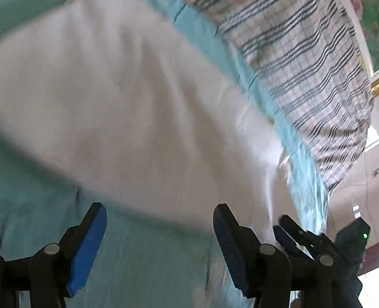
How far back from the lens is the plaid blanket seen at <287, 21>?
A: 63.1 centimetres
B: 39.8 centimetres

B: 39.8 centimetres

How far back from the lens is the surface at <294, 123>?
A: 66.2 centimetres
B: 245.0 centimetres
C: 102.4 centimetres
D: 158.4 centimetres

A: 66.2 centimetres

How far back from the lens is the surface at <220, 49>?
A: 29.2 centimetres
B: 43.6 centimetres

B: 43.6 centimetres

